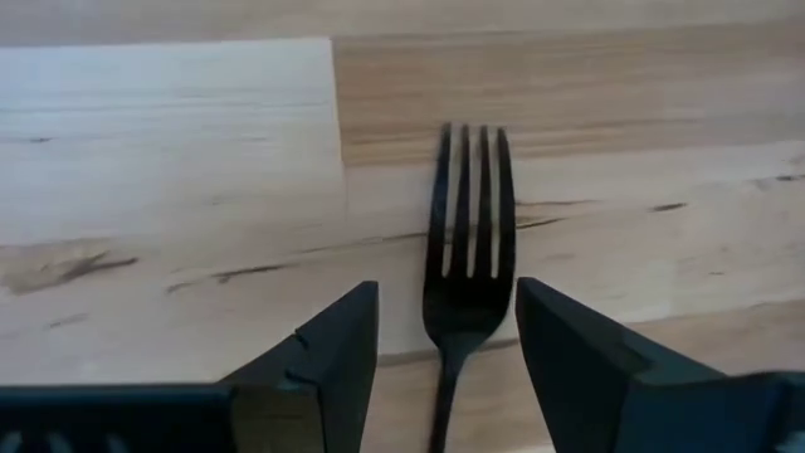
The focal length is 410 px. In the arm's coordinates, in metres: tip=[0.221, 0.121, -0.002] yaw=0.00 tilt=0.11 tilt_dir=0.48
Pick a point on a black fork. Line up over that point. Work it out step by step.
Black fork: at (464, 272)
Where the gripper would land: (445, 284)
Offset right in the image ≈ 0.005 m
Offset up in the image ≈ 0.003 m
Image right, in the arm's axes = (cos(yaw), sin(yaw)) = (cos(0.00), sin(0.00)) = (1.000, 0.000)
Image up, in the arm's axes = (-sin(yaw), cos(yaw)) = (0.000, 1.000)
Move = offset right × image right + offset up × image up = 0.005 × (1.000, 0.000) + 0.003 × (0.000, 1.000) = (0.005, 0.003) m
Target = tip + move = (0.221, 0.121) + (0.005, 0.003) = (0.226, 0.124) m
Distance to move = √(0.005² + 0.003²) = 0.006 m
Already lined up (within 0.02 m)? 0.006 < 0.02, so yes
